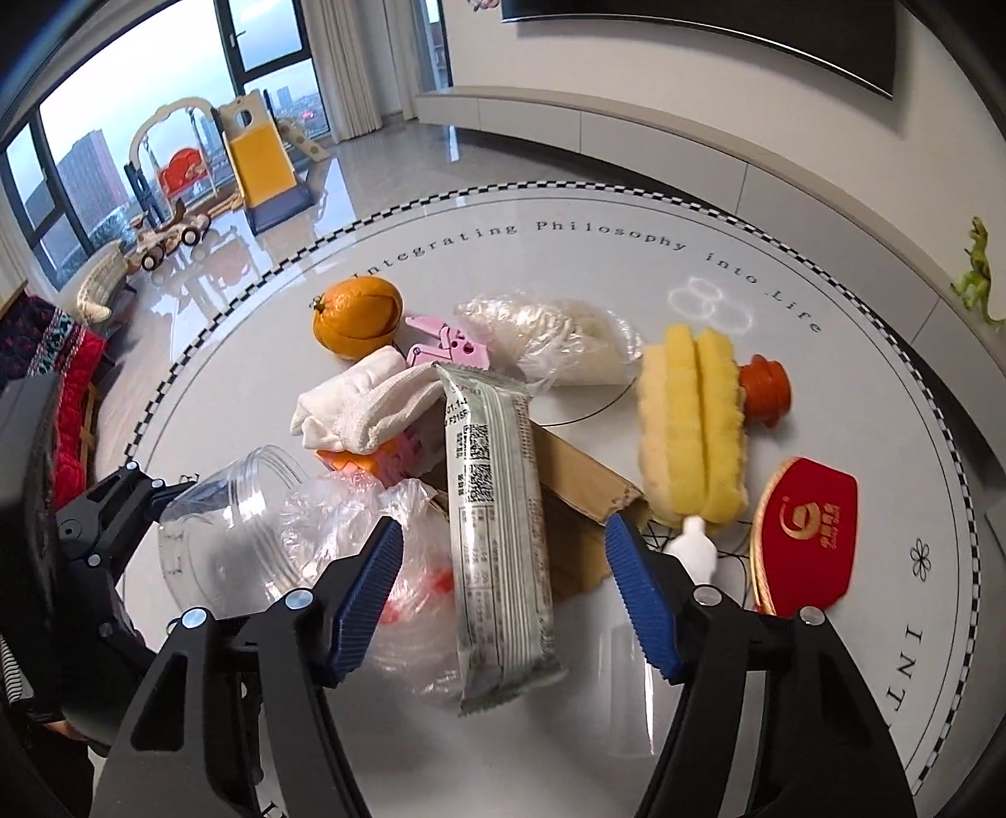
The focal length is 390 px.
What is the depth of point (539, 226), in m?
0.34
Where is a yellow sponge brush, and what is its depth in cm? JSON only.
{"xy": [692, 428], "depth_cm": 15.0}
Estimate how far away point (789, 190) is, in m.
0.66
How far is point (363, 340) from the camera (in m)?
0.23
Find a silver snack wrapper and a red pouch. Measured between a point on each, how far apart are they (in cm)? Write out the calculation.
Silver snack wrapper: pixel (497, 523), depth ≈ 12.9 cm
Red pouch: pixel (812, 535), depth ≈ 13.1 cm
Offset in the image plane ≈ 14.5 cm
Depth offset = 13.1 - 12.9 = 0.2 cm
Straight-line distance = √(offset in the image plane² + depth offset²) = √(14.5² + 0.2²) = 14.5 cm
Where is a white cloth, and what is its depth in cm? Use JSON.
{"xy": [359, 409], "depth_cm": 15.3}
